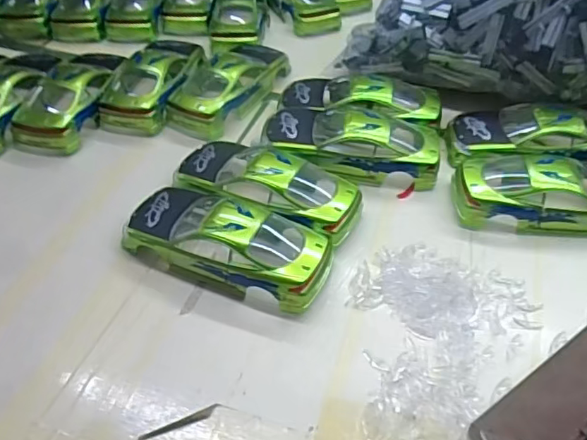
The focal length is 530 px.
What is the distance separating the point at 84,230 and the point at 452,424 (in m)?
0.256

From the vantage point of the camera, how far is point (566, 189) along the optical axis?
13.42 inches

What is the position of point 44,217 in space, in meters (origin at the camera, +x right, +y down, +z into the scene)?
(-0.172, -0.002, 0.368)

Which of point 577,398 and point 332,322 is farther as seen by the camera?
point 332,322

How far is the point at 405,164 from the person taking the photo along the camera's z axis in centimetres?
37.4

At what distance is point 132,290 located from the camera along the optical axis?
318 mm

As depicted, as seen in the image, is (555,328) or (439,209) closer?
(555,328)

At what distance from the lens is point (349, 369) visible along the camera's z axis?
0.285 metres

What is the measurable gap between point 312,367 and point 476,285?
0.113 m

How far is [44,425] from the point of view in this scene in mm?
261

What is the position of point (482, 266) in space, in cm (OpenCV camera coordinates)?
(11.8, 2.9, 33.4)

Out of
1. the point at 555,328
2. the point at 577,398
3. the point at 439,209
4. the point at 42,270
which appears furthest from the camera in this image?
the point at 439,209

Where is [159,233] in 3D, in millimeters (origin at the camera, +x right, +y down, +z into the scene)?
(-81, 8, 323)

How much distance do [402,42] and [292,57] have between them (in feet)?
0.478

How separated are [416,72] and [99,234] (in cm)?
27.8

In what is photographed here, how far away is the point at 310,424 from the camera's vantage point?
0.865 ft

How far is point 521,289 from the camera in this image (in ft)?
1.057

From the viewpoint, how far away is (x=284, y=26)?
0.548m

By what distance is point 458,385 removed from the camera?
0.278m

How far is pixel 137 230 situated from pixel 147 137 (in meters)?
0.117

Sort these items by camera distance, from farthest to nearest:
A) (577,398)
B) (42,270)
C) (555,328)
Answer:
(42,270)
(555,328)
(577,398)

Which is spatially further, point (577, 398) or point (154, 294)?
point (154, 294)
